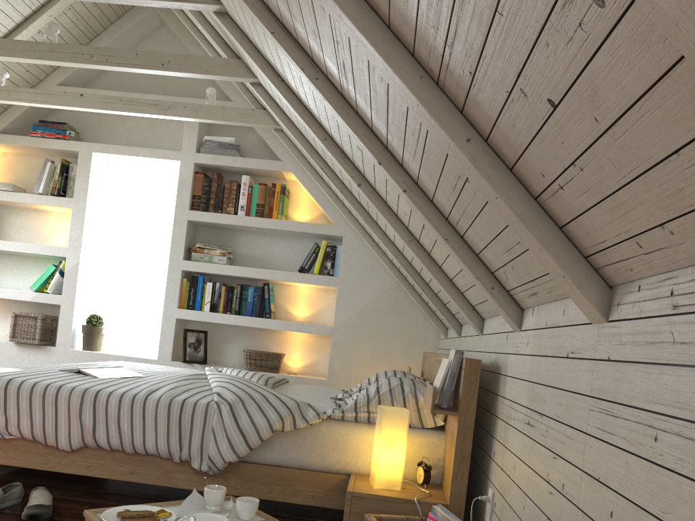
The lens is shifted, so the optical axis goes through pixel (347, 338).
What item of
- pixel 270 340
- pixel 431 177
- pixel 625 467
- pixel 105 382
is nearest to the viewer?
pixel 625 467

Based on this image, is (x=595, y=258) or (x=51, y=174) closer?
(x=595, y=258)

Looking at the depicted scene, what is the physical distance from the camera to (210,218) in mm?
3927

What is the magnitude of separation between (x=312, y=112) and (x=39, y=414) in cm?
143

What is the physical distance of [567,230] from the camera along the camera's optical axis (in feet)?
3.07

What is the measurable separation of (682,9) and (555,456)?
88 cm

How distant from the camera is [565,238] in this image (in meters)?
0.95

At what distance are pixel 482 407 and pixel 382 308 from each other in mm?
1914

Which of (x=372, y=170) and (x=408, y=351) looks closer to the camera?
(x=372, y=170)

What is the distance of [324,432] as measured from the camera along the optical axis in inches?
80.5

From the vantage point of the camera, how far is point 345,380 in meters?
3.86

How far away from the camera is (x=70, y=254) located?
3985 mm

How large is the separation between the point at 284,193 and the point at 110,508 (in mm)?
2725

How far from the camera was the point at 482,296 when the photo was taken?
187cm

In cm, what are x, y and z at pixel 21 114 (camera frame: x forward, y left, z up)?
(403, 220, 151)

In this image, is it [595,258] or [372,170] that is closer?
[595,258]

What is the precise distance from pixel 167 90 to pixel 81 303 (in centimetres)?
159

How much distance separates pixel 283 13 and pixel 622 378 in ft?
4.02

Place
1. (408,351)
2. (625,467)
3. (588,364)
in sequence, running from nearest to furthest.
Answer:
(625,467) < (588,364) < (408,351)

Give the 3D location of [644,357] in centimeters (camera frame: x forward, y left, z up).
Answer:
(80, -40, -3)

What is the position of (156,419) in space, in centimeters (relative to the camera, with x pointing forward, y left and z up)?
(202, 65, -28)

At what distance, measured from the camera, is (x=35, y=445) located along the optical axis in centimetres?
212

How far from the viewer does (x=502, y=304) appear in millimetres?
1549
